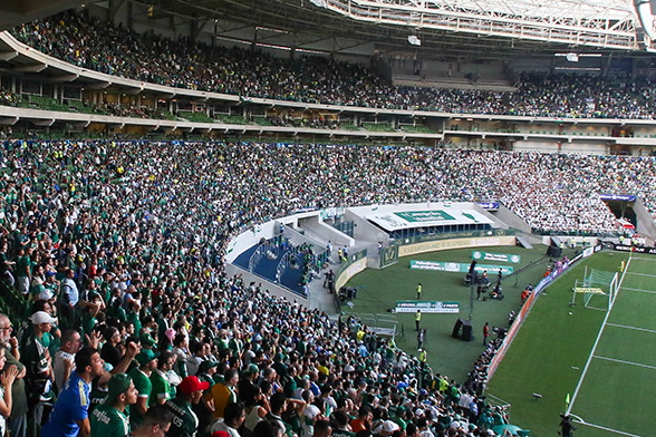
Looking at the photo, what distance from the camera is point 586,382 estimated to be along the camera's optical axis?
19903 millimetres

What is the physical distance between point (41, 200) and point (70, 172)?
617cm

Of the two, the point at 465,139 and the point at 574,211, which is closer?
the point at 574,211

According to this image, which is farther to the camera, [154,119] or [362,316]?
[154,119]

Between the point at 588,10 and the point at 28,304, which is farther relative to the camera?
the point at 588,10

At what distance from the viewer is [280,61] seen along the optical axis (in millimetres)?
54705

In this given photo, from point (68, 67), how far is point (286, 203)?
13821 millimetres

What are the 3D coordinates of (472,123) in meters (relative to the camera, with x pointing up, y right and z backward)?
(8.91, 13.84, -64.52)

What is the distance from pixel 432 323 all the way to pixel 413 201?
76.6 feet

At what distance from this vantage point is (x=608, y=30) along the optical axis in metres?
50.5

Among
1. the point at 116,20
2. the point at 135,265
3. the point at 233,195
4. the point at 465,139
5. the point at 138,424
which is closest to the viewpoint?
the point at 138,424

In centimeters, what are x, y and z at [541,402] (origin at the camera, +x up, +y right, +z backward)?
(-525, 607, -1835)

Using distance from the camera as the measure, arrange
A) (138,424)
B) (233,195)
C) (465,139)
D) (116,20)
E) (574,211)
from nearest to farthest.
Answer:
(138,424) → (233,195) → (116,20) → (574,211) → (465,139)

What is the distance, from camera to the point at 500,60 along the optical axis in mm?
66260

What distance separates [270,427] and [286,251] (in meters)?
27.1

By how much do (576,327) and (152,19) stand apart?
33.6 m

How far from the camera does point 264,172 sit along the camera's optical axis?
41.4 meters

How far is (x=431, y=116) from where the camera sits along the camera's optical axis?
62.1 metres

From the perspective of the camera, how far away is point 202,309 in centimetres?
1471

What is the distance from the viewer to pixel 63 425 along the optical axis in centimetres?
477

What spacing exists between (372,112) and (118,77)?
91.2ft

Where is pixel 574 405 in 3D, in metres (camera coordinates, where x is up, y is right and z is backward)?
(-5.28, 6.94, -18.21)

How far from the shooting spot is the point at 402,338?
23.9 meters
